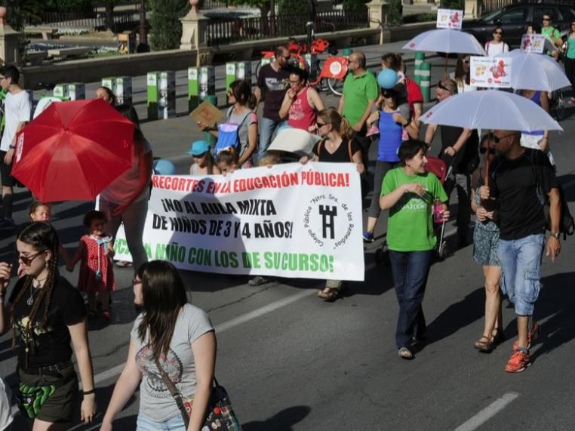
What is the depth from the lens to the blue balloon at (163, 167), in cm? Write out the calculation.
Edge pixels: (153, 167), (175, 167)
True span across the line of sight: about 23.1 cm
Span in pixels = 175 - 153 = 22 px
Focal length: about 1150 px
Distance = focal length * true span / span in pixels = 1150 * 23.1 / 22 = 1207.5 cm
